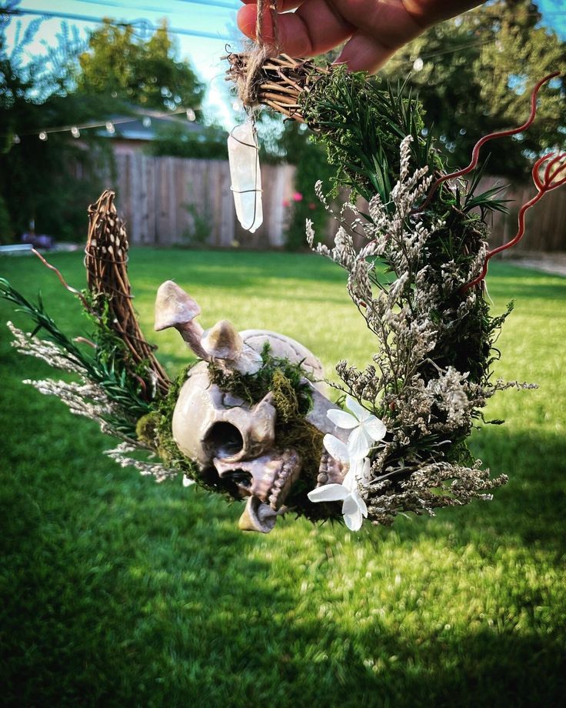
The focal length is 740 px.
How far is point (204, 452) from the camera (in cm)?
26.9
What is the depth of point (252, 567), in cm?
40.4
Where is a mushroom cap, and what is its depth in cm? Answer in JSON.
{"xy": [174, 306], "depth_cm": 26.9}
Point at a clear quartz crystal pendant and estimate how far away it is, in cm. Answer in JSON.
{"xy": [245, 176], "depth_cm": 26.4}
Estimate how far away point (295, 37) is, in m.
0.299
